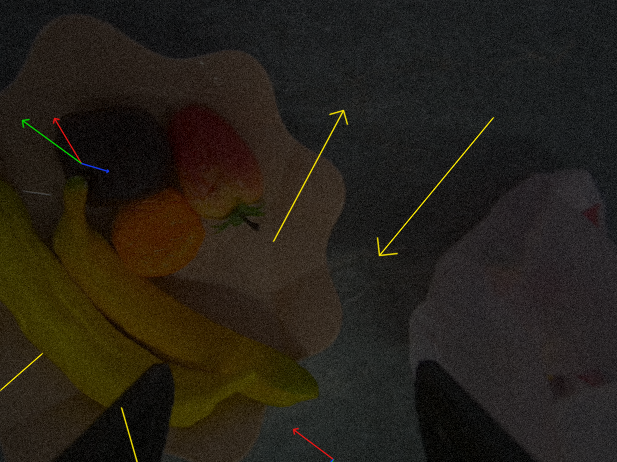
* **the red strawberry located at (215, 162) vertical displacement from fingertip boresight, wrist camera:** 25 mm up.
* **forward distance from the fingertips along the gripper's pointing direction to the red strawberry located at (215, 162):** 125 mm.
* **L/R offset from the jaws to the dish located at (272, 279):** 10 mm left.
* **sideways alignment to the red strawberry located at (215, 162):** 44 mm left.
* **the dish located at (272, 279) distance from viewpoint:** 250 mm.
